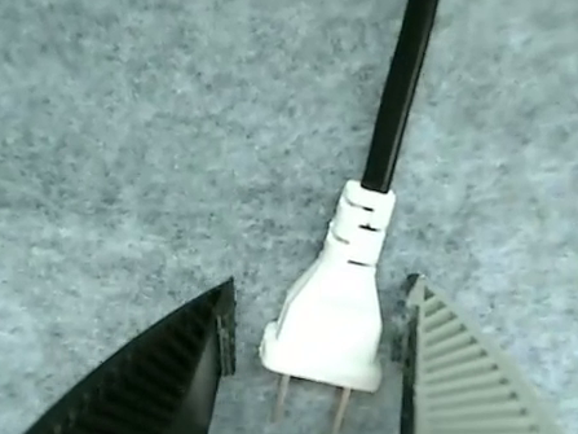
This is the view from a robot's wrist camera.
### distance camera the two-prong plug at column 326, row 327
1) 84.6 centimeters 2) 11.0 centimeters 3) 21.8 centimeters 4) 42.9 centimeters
2)

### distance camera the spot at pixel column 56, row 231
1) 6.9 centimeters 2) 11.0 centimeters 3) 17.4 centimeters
2)

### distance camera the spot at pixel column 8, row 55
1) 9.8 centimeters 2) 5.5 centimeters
1)

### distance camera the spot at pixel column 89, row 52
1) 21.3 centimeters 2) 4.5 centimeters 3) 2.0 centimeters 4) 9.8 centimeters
4)

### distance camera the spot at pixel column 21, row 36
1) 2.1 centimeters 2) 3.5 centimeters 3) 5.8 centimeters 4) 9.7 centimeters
4)

